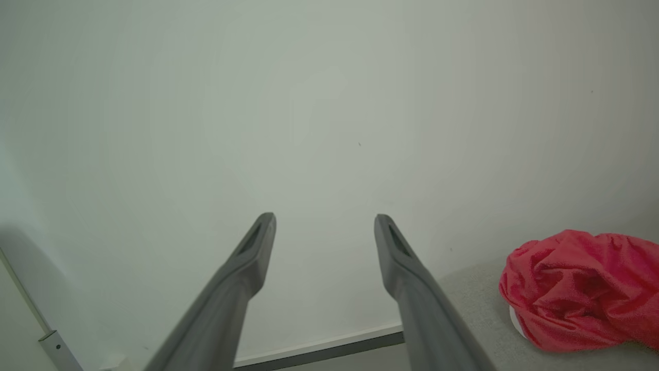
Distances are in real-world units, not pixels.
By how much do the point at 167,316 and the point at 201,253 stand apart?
0.273 metres

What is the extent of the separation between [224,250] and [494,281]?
25.64 inches

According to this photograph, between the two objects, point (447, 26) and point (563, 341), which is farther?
point (447, 26)

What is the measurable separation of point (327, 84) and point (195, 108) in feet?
1.088

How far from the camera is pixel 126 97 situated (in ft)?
2.050

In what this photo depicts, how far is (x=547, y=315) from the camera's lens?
0.788ft

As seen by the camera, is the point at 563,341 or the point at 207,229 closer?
the point at 563,341

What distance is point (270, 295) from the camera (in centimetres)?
75.1

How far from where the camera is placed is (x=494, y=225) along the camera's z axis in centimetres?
64.5

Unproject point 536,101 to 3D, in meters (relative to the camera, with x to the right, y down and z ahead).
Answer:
(0.487, -0.236, 0.558)

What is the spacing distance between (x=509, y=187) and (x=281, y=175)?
22.81 inches

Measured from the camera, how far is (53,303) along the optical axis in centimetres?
83.4

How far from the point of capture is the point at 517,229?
64.2 centimetres

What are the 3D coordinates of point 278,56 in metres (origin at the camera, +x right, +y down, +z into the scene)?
(-0.109, -0.343, 0.581)

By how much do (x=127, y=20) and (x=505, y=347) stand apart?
37.59 inches

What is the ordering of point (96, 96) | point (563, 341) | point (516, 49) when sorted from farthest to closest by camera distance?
point (96, 96) > point (516, 49) > point (563, 341)

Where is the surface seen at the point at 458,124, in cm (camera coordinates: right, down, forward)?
(31.6, -18.8, 58.8)

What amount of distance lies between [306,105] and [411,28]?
286 mm

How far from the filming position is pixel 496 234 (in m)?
0.650

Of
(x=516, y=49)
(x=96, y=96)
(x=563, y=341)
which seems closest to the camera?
(x=563, y=341)

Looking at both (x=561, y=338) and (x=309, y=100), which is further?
(x=309, y=100)

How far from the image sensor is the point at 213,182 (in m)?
0.673

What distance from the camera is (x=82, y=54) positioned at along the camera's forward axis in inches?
23.72
